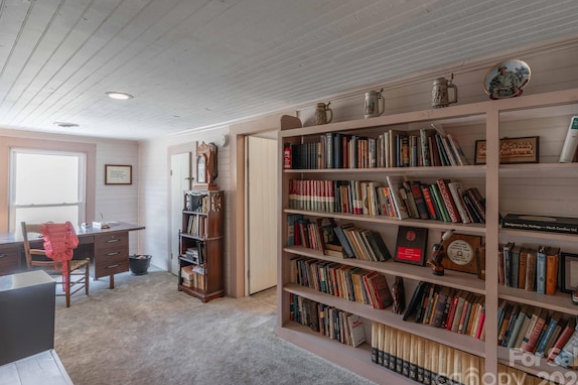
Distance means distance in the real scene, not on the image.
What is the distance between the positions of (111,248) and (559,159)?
4763mm

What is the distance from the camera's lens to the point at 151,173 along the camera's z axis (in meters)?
5.36

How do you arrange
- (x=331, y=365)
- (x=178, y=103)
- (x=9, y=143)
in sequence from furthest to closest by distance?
(x=9, y=143) > (x=178, y=103) > (x=331, y=365)

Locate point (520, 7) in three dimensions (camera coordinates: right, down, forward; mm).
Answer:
(1030, -823, 1357)

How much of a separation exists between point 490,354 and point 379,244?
3.14 ft

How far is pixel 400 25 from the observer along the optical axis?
5.00ft

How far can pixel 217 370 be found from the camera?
7.74 ft

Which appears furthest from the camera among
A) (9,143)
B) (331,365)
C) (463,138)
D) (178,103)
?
(9,143)

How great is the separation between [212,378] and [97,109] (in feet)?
9.25

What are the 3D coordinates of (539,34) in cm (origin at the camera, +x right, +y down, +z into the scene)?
(132, -83, 161)

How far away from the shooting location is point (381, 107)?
2.43 m

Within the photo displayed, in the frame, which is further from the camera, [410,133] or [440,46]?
[410,133]

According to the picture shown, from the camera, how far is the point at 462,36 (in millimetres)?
1644

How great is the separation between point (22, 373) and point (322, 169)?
2.10 m

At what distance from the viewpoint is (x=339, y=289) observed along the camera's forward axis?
8.43ft

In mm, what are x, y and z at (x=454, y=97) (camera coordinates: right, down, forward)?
(1095, -628, 2014)

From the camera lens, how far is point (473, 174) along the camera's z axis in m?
2.02

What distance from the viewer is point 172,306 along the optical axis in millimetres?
3541

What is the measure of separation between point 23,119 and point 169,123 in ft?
5.47

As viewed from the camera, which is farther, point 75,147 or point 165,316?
point 75,147

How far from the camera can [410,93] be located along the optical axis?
2.32 metres

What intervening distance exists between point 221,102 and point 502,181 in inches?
94.4

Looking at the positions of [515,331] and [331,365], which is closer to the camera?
[515,331]
